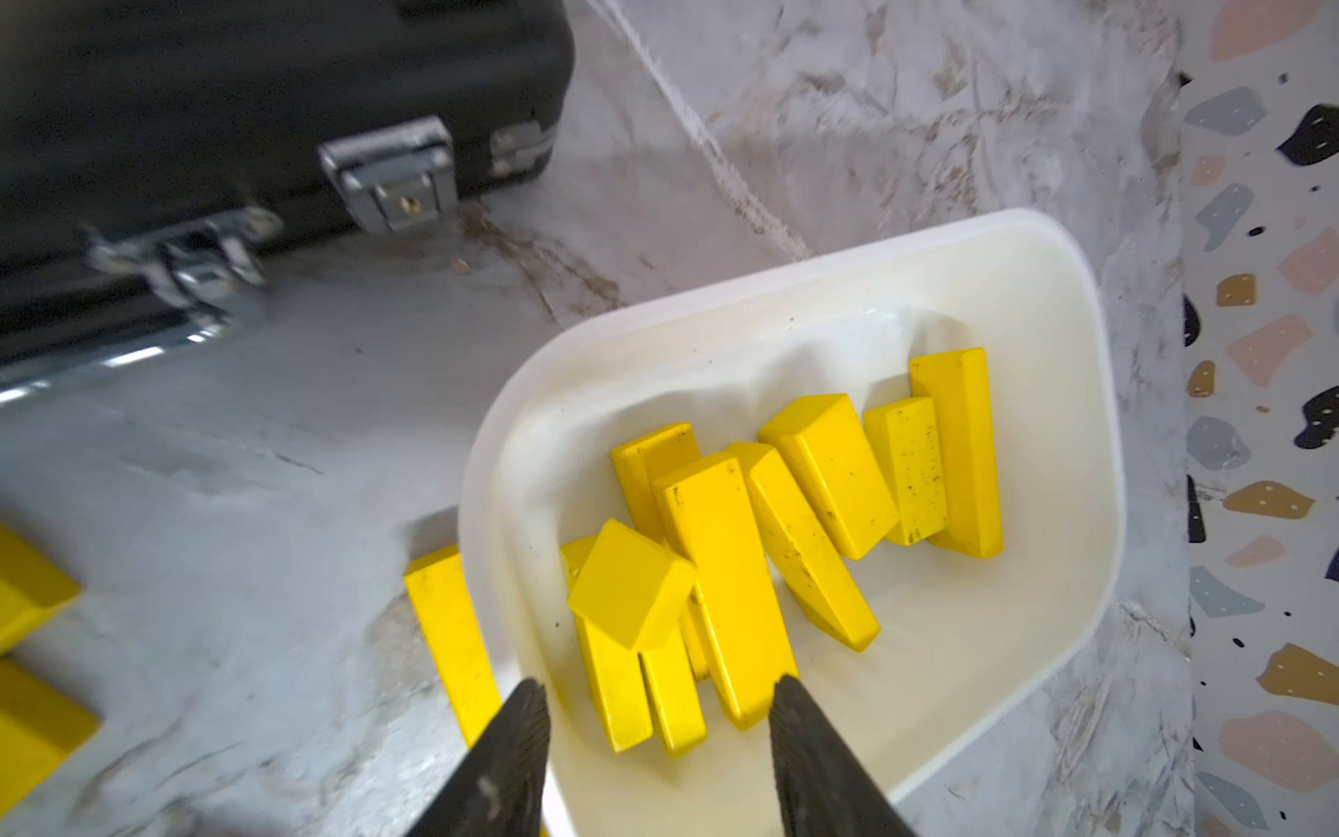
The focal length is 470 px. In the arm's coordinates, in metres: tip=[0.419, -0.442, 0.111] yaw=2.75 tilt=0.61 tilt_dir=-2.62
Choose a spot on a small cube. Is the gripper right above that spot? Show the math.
Small cube: pixel (630, 578)
Going straight down, the gripper lands at: (602, 621)
Gap right in the picture ≈ 0.007 m
Gap up in the picture ≈ 0.011 m
Picture right, in the arm's axes = (cos(yaw), sin(yaw)) = (cos(2.75), sin(2.75)) = (-0.924, 0.382)
Picture up, in the arm's axes = (-sin(yaw), cos(yaw)) = (-0.382, -0.924)
Move = gap right × picture right + gap up × picture up = 0.007 × (-0.924, 0.382) + 0.011 × (-0.382, -0.924) = (-0.011, -0.007) m
Goal = tip + move = (0.419, -0.442) + (-0.011, -0.007) = (0.408, -0.449) m
Length of the move = √((-0.011)² + (-0.007)²) = 0.013 m
Lined up (within 0.02 m)? 0.013 < 0.02, so yes
